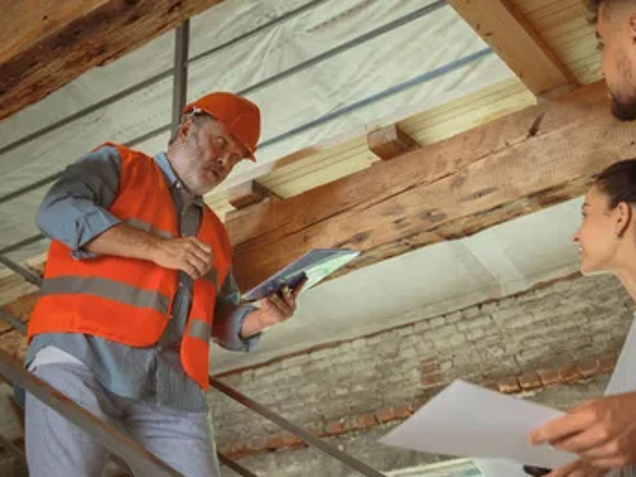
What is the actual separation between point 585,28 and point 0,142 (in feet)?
12.9

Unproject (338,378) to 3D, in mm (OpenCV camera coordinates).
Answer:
(174, 1156, 6829)

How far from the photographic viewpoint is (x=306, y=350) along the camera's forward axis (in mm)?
7125

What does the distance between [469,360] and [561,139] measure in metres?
3.22

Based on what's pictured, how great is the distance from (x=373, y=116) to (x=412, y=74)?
359 mm

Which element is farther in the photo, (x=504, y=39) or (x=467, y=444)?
(x=504, y=39)

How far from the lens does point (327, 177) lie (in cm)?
455

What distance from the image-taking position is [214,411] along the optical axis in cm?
740

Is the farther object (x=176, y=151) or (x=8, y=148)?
(x=8, y=148)

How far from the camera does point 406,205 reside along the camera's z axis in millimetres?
3677

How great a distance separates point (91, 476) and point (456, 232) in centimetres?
190

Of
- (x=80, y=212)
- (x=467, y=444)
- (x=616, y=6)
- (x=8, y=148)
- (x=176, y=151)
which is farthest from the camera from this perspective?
(x=8, y=148)

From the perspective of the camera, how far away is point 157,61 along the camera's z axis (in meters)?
4.89

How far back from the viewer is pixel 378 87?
14.3 feet

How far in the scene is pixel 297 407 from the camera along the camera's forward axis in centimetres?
694

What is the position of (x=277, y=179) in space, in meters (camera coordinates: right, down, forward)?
(-0.21, -0.31, 4.36)

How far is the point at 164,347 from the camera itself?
2.66 m

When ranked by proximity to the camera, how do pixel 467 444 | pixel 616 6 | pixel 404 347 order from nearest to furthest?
pixel 467 444 → pixel 616 6 → pixel 404 347

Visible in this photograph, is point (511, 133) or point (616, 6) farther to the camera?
point (511, 133)

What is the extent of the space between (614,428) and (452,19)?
3.16 metres

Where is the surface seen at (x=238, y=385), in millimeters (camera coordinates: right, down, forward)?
(-680, 1287, 7332)

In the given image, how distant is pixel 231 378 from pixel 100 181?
497cm

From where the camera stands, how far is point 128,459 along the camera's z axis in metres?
1.64
